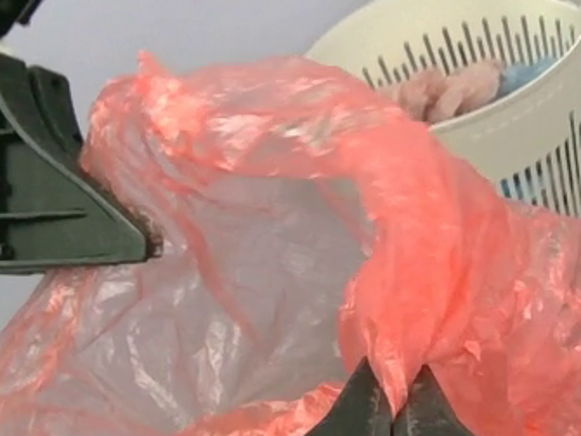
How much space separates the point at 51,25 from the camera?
30.99 inches

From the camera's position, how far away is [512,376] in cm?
14.9

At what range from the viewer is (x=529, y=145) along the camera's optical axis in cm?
71.6

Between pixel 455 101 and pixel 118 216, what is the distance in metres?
0.64

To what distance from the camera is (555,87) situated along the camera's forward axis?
69.6cm

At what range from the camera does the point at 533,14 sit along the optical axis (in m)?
0.90

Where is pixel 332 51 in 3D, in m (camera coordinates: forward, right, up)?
(0.947, 0.055, 0.203)

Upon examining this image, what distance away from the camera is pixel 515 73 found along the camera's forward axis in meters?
0.92

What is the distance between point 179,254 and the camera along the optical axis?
312 millimetres

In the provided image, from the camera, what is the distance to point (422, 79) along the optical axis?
93.6cm

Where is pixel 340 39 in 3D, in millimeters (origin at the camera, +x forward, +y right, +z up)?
(950, 66, 219)

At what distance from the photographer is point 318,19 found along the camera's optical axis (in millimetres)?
956

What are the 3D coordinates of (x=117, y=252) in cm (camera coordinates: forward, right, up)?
(33.9, -7.3, -1.6)
